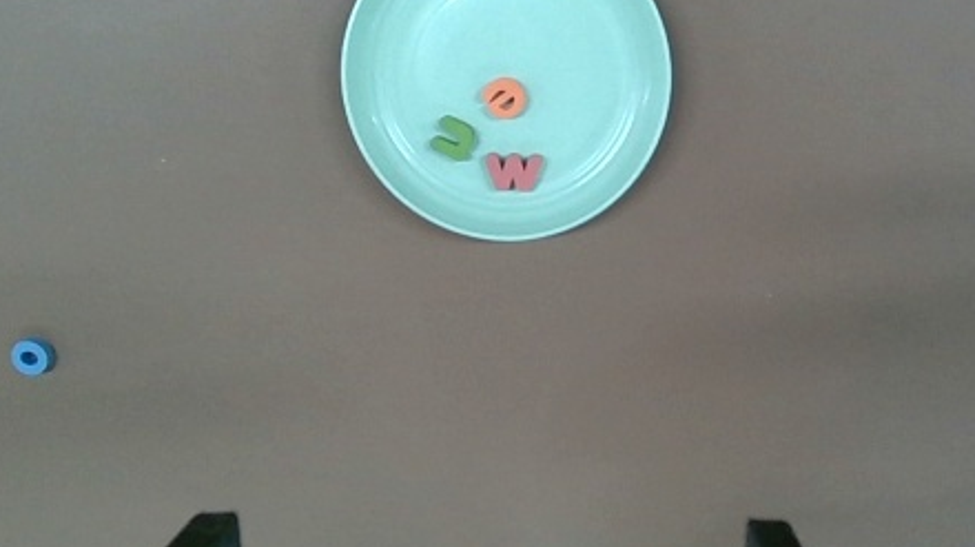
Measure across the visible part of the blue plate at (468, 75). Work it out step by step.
True size ~ 19.7 cm
Endpoints: (342, 75), (670, 75)
Apparent size = 670 - 342 = 328 px
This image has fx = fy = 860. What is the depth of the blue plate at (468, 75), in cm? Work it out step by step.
Depth = focal length * true size / apparent size = 860 * 19.7 / 328 = 51.7 cm
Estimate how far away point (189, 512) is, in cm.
62.1
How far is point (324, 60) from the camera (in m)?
0.539
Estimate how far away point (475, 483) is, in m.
0.612
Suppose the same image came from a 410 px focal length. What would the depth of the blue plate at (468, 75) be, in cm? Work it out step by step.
Depth = focal length * true size / apparent size = 410 * 19.7 / 328 = 24.6 cm
